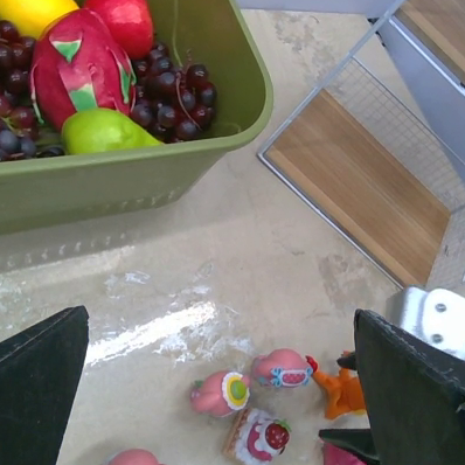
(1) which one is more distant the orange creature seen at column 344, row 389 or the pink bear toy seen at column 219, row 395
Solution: The farther one is the orange creature.
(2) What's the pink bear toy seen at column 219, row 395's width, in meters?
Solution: roughly 0.038 meters
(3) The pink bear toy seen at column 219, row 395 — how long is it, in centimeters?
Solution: Approximately 5.5 centimeters.
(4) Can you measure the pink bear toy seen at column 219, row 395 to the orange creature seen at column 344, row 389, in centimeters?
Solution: That's roughly 16.1 centimeters.
